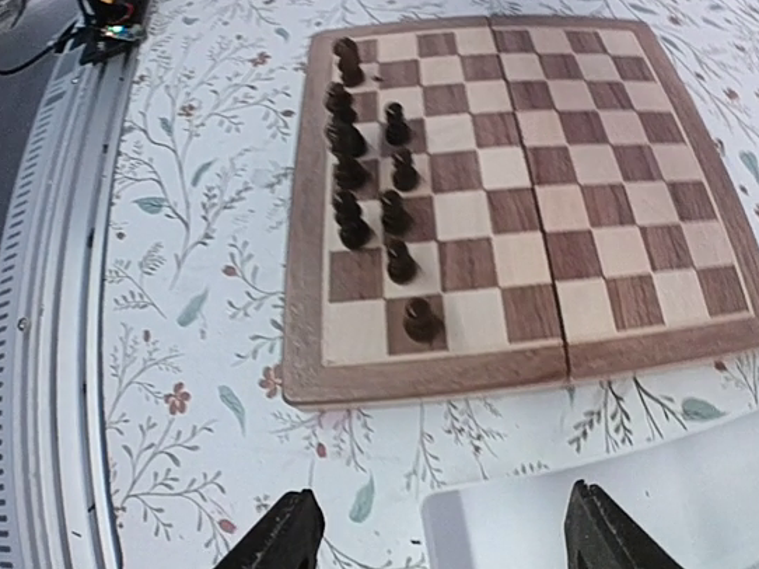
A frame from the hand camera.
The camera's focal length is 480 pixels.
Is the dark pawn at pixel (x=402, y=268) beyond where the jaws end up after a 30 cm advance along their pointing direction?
nope

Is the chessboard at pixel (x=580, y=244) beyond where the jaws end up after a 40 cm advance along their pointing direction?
nope

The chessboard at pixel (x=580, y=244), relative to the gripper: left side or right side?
right

